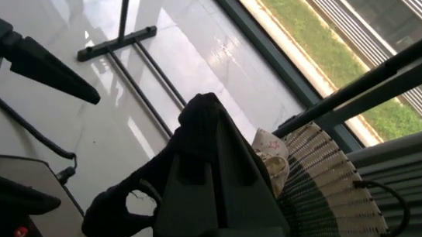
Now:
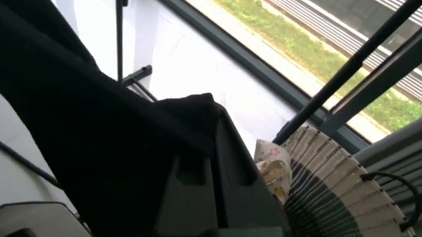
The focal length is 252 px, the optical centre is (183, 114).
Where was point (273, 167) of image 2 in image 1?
[271, 162]
